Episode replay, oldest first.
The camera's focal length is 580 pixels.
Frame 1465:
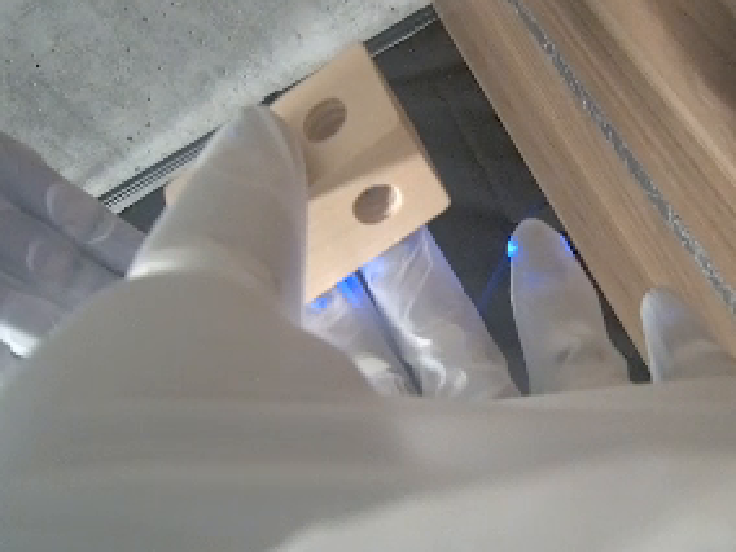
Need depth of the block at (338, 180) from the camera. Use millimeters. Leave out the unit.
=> 138
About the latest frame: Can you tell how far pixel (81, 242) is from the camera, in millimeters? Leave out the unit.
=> 250
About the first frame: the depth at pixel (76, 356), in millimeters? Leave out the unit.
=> 69
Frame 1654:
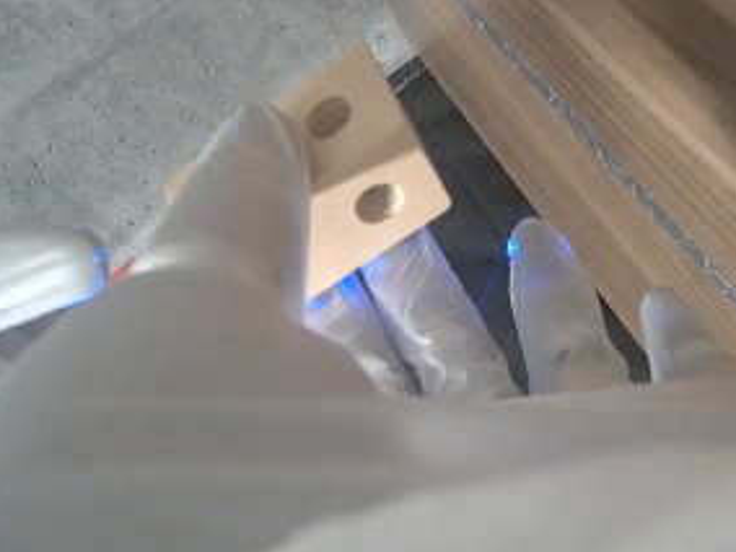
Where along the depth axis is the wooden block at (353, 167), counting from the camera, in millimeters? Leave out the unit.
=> 132
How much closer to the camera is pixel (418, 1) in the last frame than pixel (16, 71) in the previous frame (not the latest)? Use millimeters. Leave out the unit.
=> 243
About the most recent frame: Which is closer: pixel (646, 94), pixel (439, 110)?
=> pixel (646, 94)
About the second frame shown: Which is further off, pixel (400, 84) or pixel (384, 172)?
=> pixel (400, 84)
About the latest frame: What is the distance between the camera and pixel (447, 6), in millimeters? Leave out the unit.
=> 527
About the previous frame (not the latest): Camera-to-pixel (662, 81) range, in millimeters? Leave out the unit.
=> 251
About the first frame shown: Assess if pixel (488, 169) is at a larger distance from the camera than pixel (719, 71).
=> yep
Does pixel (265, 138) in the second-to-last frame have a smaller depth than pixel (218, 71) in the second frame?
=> yep
